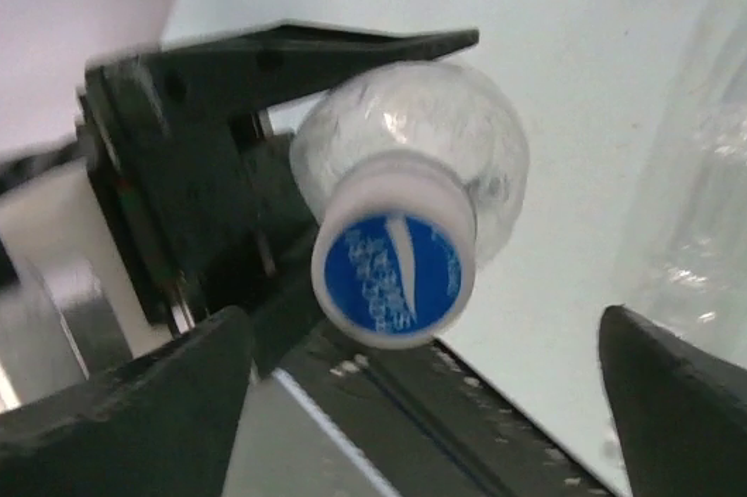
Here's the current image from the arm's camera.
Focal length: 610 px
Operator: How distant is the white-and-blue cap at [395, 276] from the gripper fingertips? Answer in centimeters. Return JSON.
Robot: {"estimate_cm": 4.5}
